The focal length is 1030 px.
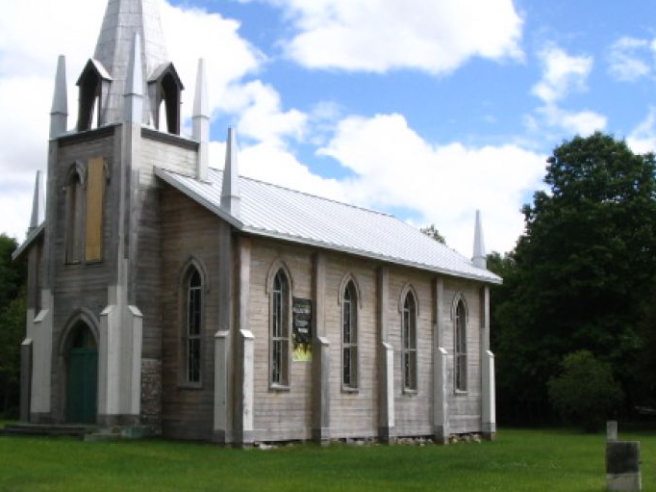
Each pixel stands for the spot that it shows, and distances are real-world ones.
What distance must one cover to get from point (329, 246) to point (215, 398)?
20.3ft

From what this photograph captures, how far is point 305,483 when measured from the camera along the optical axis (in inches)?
736

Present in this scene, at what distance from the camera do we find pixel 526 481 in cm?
1967

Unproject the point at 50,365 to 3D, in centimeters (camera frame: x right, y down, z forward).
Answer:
(-847, 364, 3122)

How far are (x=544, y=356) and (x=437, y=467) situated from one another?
31.9 meters

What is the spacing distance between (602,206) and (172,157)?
27146mm

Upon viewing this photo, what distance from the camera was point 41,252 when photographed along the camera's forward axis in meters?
33.4

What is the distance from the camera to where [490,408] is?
4159 centimetres

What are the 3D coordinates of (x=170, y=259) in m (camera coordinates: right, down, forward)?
(-4.68, 0.40, 30.60)

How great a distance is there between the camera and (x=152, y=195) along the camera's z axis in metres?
30.7

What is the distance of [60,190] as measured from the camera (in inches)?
1245

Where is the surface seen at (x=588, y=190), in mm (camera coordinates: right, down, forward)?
(13216, -2837, 53403)

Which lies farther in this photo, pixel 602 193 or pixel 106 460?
pixel 602 193

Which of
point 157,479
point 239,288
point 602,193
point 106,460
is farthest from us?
point 602,193

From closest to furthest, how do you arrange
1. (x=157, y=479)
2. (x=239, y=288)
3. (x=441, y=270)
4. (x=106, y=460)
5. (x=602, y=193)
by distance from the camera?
1. (x=157, y=479)
2. (x=106, y=460)
3. (x=239, y=288)
4. (x=441, y=270)
5. (x=602, y=193)

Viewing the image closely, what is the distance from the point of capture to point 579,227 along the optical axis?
5261cm

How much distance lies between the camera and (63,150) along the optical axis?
31.7 m

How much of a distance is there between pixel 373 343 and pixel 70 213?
10940mm

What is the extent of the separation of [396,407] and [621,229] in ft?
71.2

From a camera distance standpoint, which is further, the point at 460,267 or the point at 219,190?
the point at 460,267

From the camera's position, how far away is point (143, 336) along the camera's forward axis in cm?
2996

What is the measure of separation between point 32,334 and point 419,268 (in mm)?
13680

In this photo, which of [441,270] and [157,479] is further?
[441,270]
